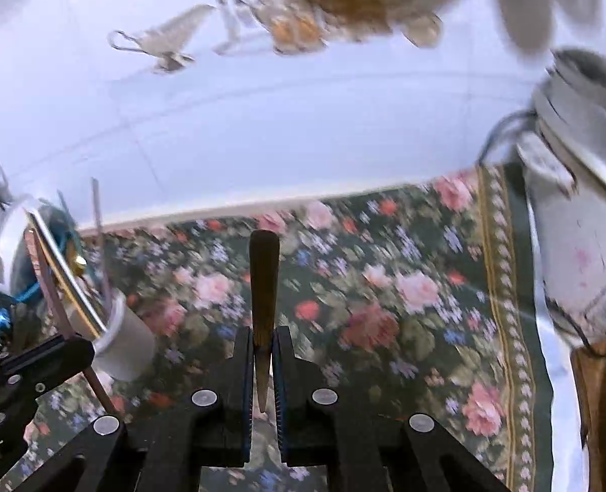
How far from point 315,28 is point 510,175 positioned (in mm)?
261

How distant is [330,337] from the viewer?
0.33m

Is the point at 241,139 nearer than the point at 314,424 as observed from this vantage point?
No

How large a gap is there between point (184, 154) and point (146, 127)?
2.62 inches

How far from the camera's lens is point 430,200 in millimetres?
353

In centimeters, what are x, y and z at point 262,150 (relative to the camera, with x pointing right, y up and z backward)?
(-5.0, 12.5, -39.1)

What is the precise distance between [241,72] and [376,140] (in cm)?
18.3

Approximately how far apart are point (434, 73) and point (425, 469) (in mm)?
372

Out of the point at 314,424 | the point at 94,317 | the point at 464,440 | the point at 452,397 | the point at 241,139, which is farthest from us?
the point at 241,139

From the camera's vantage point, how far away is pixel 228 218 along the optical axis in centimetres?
45.9

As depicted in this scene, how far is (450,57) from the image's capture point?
0.28 meters

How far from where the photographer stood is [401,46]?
0.918ft

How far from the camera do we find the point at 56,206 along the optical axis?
1.509ft

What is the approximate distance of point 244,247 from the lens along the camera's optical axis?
0.44 meters

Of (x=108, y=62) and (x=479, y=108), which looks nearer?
(x=108, y=62)

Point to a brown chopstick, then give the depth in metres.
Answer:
(264, 290), 0.091 metres

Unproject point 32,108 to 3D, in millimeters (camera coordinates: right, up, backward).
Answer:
(-394, 219, -303)

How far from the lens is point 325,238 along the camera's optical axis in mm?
426
